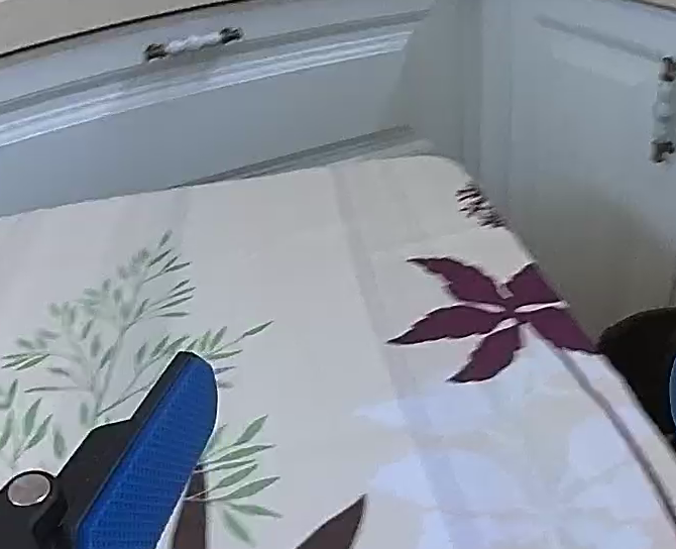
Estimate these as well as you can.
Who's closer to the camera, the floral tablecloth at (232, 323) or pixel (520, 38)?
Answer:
the floral tablecloth at (232, 323)
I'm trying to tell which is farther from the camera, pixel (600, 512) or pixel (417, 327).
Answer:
pixel (417, 327)
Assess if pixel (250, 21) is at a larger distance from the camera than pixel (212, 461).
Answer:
yes
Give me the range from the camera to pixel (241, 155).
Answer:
79.3 cm
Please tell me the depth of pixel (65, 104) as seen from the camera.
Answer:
66.5 cm
